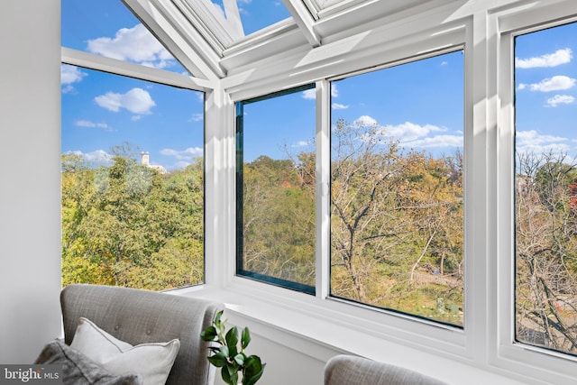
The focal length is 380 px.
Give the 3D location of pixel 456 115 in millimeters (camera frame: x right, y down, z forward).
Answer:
(604, -275, 1357)

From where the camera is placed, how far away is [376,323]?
1.52 meters

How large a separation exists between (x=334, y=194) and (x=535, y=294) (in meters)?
0.84

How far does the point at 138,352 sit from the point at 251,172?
1.15m

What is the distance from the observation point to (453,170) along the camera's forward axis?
1.36m

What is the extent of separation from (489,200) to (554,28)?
0.55 m

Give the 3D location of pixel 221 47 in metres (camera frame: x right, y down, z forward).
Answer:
(-0.38, -0.82, 2.14)

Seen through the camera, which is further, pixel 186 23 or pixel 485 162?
pixel 186 23

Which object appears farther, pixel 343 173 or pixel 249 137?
pixel 249 137

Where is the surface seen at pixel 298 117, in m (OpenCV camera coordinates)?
(0.05, -0.37, 1.89)

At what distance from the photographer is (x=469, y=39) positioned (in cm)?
127

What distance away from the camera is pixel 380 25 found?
1493 mm

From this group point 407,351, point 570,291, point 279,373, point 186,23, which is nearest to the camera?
point 570,291

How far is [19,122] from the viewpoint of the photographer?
1.45m

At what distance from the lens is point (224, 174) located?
7.38ft

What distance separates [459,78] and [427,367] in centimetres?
100

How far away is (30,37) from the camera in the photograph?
148cm

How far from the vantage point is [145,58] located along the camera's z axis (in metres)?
2.00

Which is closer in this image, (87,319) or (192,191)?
(87,319)

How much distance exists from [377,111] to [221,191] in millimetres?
1085

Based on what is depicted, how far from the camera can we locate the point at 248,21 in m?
1.97

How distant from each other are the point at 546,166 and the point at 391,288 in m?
0.70

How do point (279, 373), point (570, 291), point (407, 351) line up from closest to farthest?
point (570, 291)
point (407, 351)
point (279, 373)
